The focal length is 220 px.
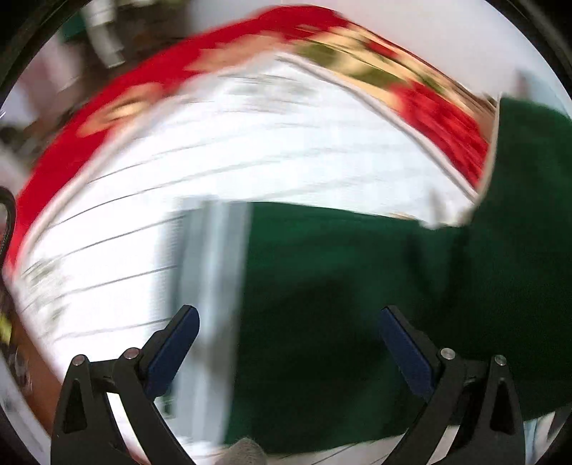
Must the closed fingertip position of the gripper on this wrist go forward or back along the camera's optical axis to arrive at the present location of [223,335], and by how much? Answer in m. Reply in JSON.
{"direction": "forward", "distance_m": 0.069}

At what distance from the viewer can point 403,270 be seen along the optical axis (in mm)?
261

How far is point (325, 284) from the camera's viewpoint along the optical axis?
0.789ft

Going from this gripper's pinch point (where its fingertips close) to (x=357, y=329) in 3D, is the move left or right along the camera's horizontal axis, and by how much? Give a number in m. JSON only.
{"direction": "right", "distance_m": 0.087}

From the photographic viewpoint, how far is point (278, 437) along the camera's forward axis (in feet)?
0.557

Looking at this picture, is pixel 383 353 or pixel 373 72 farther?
pixel 373 72

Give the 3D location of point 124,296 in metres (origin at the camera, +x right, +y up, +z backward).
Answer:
(-0.183, -0.055, -0.202)

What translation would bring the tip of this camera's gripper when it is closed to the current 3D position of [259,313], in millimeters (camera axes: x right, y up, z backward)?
(-22, -31, -82)

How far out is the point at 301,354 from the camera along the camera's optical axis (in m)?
0.203

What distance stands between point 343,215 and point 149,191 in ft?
0.857

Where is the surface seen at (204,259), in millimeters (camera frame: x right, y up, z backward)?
(-85, -12, -232)

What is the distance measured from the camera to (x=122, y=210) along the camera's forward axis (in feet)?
0.770

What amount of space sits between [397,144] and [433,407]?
1.442ft

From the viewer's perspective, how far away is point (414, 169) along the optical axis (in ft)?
1.093

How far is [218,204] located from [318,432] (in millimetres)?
291

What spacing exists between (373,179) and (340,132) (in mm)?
105

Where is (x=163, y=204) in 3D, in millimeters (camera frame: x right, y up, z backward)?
(-151, 57, -247)

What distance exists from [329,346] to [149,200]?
282 mm

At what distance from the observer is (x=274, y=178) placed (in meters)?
0.280

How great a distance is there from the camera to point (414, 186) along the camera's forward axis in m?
0.316

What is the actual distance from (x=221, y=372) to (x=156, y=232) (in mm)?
177

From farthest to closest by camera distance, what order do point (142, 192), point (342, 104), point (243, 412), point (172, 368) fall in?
point (342, 104) > point (142, 192) > point (243, 412) > point (172, 368)

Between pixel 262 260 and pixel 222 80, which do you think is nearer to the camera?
pixel 262 260

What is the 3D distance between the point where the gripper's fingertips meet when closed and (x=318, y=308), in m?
0.111

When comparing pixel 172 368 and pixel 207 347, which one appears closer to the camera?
pixel 172 368

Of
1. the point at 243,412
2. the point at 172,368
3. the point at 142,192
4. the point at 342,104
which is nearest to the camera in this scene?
the point at 172,368

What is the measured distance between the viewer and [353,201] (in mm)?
283
